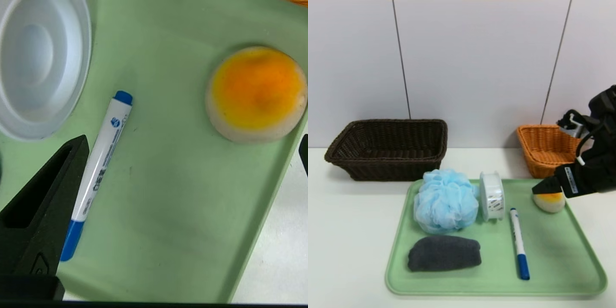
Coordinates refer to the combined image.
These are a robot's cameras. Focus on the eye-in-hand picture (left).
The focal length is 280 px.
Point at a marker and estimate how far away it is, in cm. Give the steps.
Position in the image: (98, 166)
Endpoints: (60, 261), (125, 92)
Span in the image = sqrt((125 - 60)**2 + (261 - 92)**2) = 181 px
Physical span ~ 14.7 cm
Depth = focal length * physical span / span in the image = 280 * 14.7 / 181 = 22.7 cm
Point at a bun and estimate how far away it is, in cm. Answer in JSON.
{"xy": [256, 94], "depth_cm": 18.5}
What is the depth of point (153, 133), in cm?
22.7
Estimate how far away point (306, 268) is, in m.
0.220
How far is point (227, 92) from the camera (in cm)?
19.2
